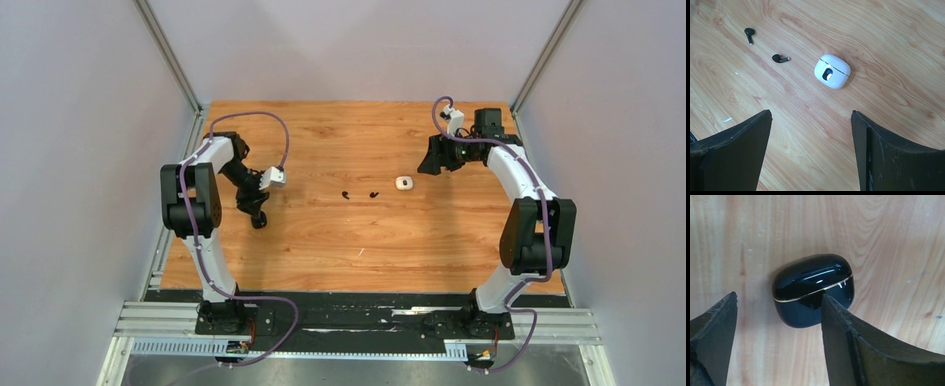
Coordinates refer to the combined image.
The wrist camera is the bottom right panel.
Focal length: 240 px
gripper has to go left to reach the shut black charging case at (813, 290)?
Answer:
no
